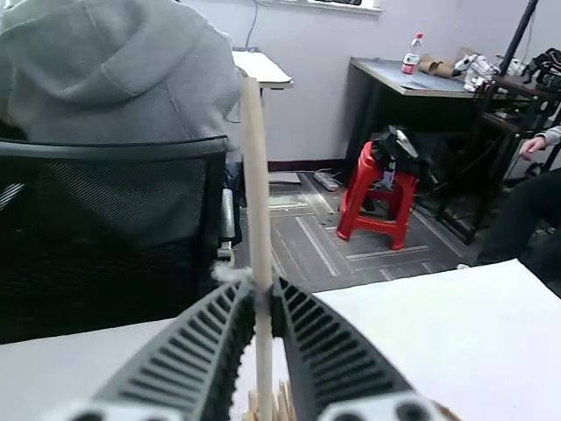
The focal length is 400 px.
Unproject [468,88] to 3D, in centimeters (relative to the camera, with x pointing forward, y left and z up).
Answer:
(228.5, -112.2, 67.0)

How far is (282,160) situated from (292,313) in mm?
2544

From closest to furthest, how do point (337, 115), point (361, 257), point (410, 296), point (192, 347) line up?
point (192, 347) < point (410, 296) < point (361, 257) < point (337, 115)

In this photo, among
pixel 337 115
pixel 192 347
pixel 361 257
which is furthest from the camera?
pixel 337 115

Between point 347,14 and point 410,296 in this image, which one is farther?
point 347,14

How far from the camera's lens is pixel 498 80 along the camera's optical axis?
2.04 m

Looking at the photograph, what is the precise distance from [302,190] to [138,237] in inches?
70.87

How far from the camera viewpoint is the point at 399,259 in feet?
6.70

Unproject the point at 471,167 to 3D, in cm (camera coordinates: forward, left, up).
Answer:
(239.9, -119.4, 23.0)

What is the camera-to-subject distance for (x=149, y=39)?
2.231ft

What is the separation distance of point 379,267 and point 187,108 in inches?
58.33

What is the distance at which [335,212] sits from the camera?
2289mm

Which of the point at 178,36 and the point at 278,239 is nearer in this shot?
the point at 178,36

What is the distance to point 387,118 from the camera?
2456 mm

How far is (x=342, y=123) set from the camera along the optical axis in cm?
265.1

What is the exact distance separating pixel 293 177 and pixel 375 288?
76.97 inches

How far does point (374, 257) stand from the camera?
6.621ft

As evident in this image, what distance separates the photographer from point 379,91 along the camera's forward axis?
7.662 ft

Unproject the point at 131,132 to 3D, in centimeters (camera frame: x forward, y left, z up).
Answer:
(72.7, 25.6, 13.2)

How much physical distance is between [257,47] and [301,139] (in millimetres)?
654

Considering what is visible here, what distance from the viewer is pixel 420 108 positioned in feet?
8.11

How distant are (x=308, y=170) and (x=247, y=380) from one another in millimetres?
2264

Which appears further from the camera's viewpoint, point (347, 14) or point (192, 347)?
point (347, 14)
